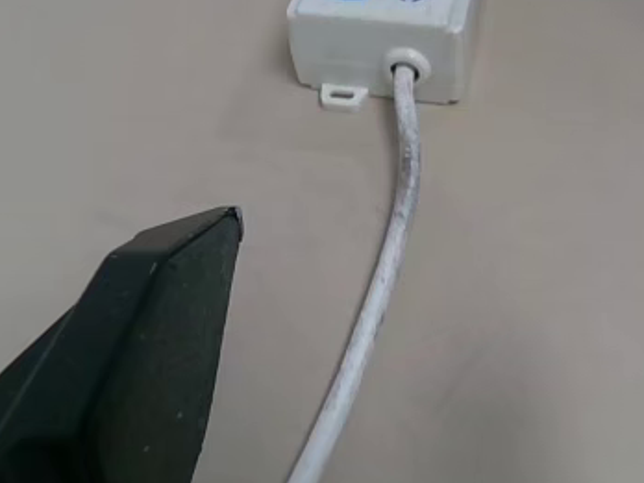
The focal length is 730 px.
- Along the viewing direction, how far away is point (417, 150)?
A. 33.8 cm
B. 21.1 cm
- B.
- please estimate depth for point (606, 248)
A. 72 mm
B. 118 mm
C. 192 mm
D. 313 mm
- C.
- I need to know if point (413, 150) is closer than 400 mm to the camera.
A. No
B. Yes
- B.
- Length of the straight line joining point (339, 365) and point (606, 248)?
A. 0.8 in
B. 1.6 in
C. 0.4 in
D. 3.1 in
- D.
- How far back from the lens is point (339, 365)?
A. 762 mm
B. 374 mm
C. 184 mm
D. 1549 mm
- C.
